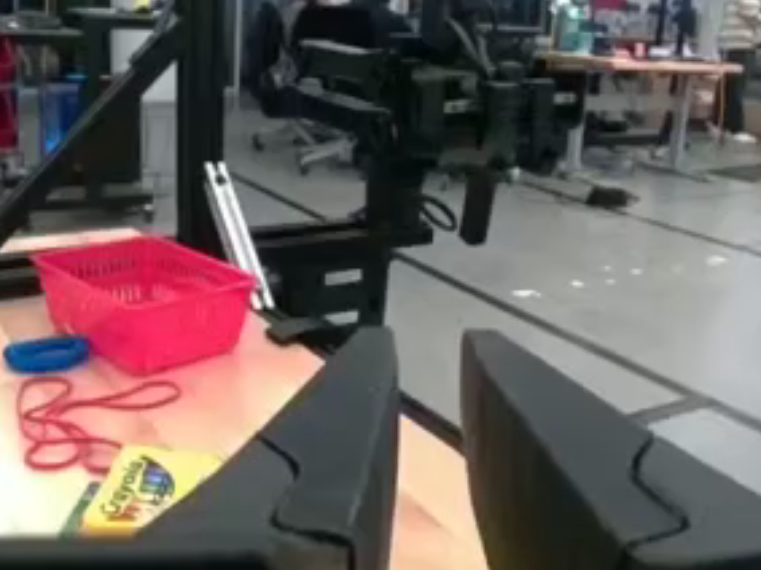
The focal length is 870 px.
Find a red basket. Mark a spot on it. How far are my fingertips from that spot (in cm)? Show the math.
Where the fingertips would meet: at (435, 375), depth: about 11.0 cm
Red basket: at (170, 321), depth: about 60.5 cm
Forward = object depth - fingertip depth = 60.5 - 11.0 = 49.5 cm
Right of the fingertips: about -13.7 cm
Down from the fingertips: about 4.9 cm
Distance = sqrt(forward^2 + right^2 + down^2) = sqrt(49.5^2 + (-13.7)^2 + 4.9^2) = 51.6 cm
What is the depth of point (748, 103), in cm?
552.9
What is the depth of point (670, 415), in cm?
235.5
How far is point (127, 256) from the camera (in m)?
0.735
